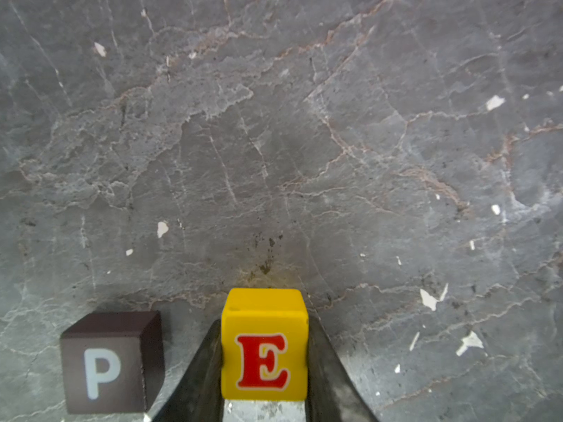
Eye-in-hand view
Could you estimate how far point (310, 39) is from the camera? I need it in centimetres. I'd estimate 8.5 centimeters.
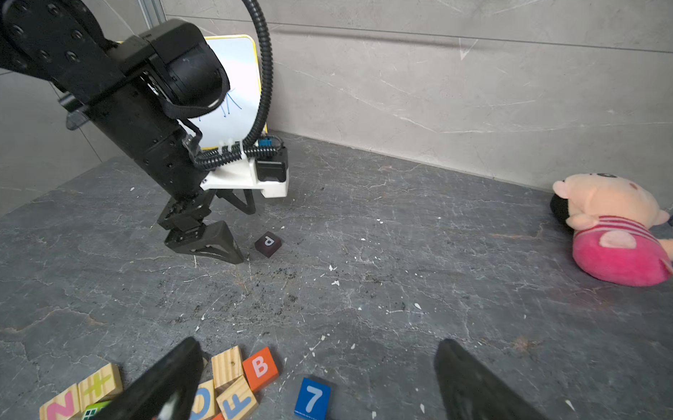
Could you estimate how far point (461, 389) is from the camera? I need it in centimetres. I'd estimate 8.1 centimeters.
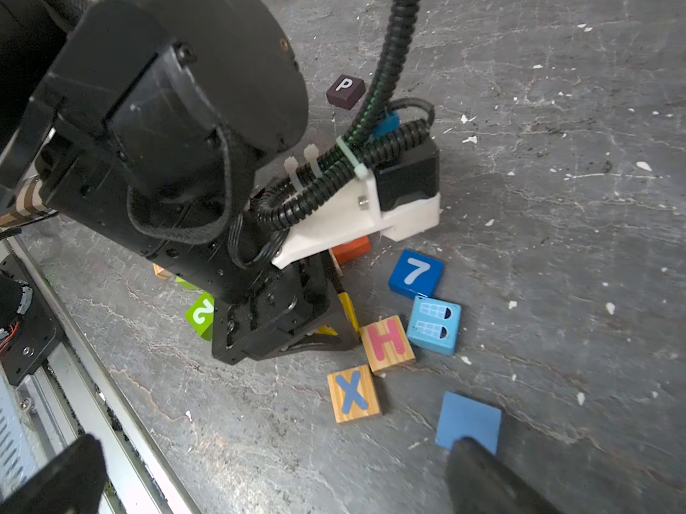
Could you estimate how far point (360, 513) is from the camera? I need it in centimetres. I'd estimate 22.6 centimeters.
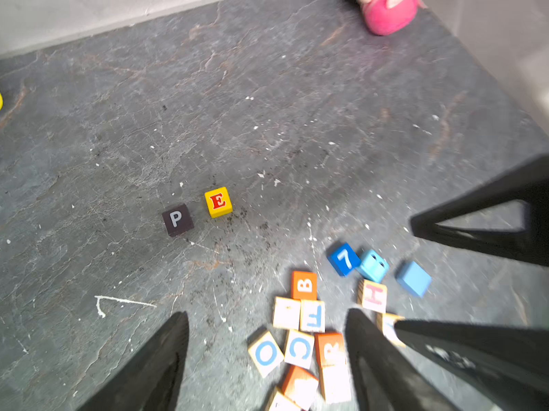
Could you estimate how far point (534, 19) is from the camera? I need it in centimetres. I'd estimate 43.7 centimeters.
